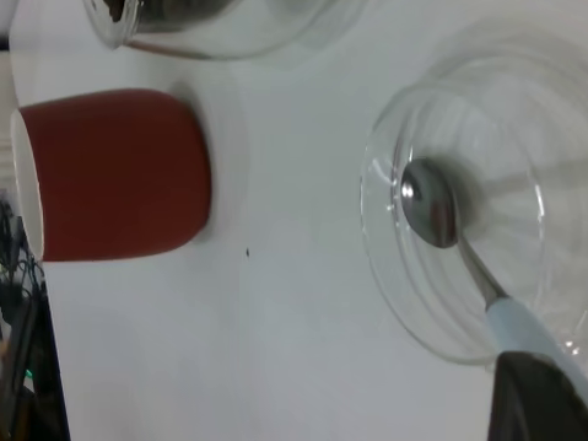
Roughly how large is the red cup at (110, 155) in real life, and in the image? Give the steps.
True size ≈ 8.7 cm
Edges: (102, 92), (123, 256)
Size in the image = √((123 - 102)² + (256 - 92)²) = 165 px
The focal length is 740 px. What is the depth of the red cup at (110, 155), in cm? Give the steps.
Distance = focal length · true size / size in the image = 740 · 8.7 / 165 = 39.0 cm
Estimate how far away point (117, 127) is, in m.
0.38
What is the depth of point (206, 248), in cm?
41.8
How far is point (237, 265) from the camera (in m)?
0.38
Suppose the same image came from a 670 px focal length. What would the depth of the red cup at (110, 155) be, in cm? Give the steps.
Distance = focal length · true size / size in the image = 670 · 8.7 / 165 = 35.3 cm
